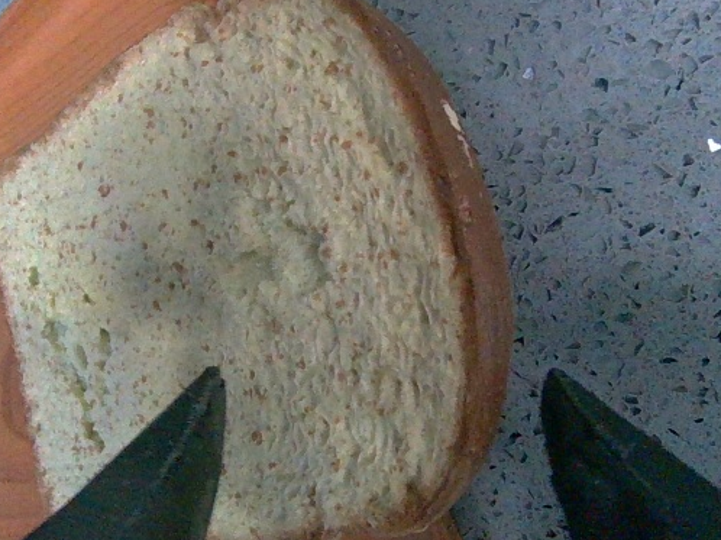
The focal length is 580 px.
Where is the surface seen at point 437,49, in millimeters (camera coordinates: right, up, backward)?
(16, 47, -122)

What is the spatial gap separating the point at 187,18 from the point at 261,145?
3.4 cm

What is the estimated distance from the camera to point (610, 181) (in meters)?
0.108

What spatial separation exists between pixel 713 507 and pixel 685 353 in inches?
1.51

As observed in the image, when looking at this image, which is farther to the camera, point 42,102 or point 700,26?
point 42,102

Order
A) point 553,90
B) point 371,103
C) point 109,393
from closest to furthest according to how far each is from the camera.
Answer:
point 371,103, point 553,90, point 109,393

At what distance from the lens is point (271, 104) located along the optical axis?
10.2cm

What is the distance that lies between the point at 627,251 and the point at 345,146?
55mm

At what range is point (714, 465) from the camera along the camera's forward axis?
4.01 inches

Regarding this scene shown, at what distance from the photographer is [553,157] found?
112mm

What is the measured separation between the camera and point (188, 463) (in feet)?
0.268

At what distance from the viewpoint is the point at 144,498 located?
6.7 centimetres

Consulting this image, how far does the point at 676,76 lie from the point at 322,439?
0.089 meters

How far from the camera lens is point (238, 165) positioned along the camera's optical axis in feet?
0.352

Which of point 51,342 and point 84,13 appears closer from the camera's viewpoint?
point 51,342

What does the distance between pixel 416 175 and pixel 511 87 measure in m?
0.042

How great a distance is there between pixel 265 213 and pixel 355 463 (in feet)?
0.152

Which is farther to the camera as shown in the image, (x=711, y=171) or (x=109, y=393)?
(x=109, y=393)

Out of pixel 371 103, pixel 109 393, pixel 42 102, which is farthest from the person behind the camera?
pixel 42 102

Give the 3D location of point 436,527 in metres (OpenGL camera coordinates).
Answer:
(0.015, -0.051, -0.115)

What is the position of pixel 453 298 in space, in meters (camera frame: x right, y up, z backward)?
(0.014, -0.004, -0.086)

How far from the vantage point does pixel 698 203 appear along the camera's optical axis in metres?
0.102

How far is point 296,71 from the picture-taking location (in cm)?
9.9
